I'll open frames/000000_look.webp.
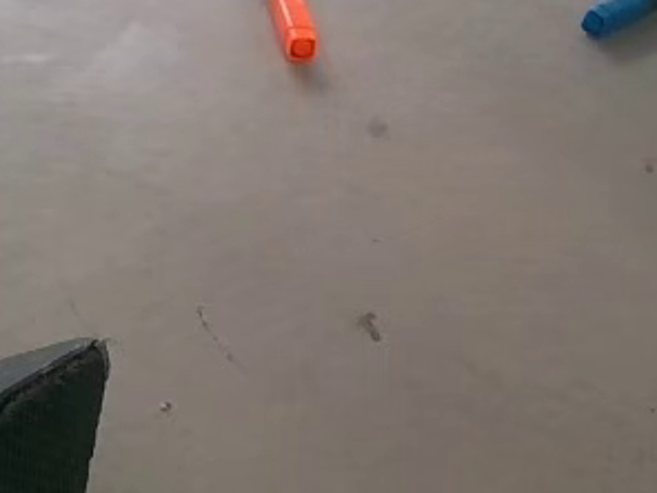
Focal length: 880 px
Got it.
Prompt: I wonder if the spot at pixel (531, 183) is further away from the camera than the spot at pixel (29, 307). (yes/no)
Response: yes

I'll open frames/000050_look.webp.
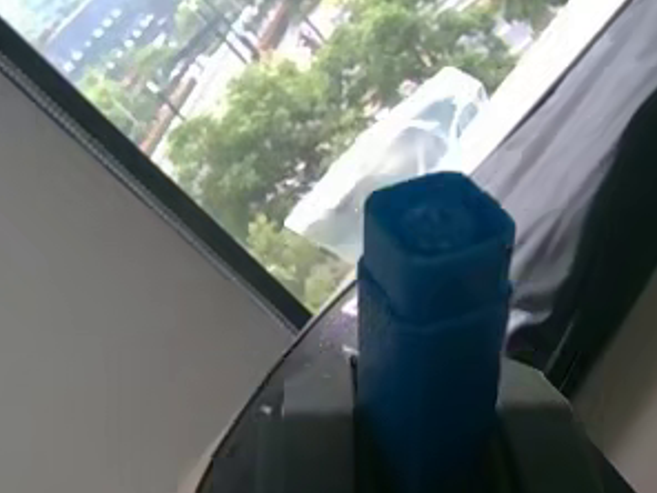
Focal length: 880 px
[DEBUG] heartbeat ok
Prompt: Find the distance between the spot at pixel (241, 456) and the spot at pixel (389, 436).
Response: 1.2 centimetres

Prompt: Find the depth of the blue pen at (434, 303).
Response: 6.5 centimetres

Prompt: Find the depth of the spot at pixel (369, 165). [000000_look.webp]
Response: 24.8 centimetres

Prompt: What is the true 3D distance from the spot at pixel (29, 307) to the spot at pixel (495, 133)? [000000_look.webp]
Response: 14.3 centimetres

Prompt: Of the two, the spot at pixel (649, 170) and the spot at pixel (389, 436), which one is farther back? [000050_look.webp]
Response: the spot at pixel (649, 170)

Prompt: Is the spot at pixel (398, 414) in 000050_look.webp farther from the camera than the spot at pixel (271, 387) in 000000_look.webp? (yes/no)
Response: no

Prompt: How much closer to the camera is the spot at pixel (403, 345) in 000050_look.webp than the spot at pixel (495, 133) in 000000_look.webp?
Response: 19.8 centimetres

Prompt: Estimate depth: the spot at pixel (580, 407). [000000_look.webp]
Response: 19.5 centimetres

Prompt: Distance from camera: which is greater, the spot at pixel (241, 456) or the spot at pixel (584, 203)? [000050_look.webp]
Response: the spot at pixel (584, 203)

